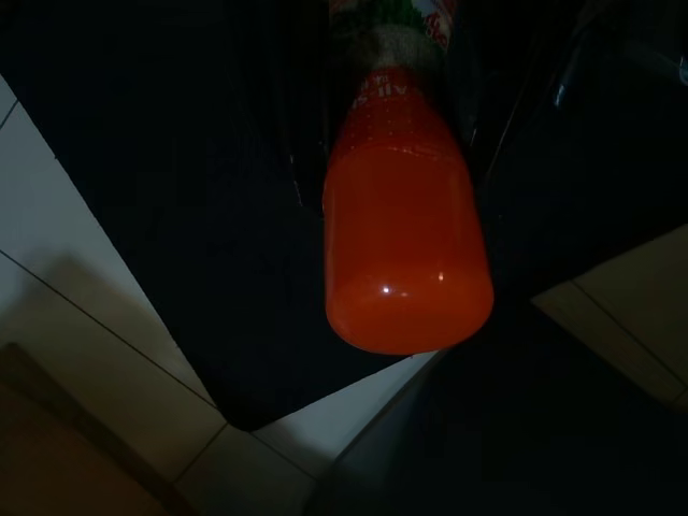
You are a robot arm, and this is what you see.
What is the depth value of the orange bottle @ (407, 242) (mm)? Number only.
63
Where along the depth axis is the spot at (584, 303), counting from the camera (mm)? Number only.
723
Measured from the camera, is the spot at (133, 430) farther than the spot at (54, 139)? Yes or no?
yes
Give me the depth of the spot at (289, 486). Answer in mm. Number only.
838
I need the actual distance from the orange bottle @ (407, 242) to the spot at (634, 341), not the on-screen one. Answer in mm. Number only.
856
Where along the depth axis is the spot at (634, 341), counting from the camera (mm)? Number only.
744
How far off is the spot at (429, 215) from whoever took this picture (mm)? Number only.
64
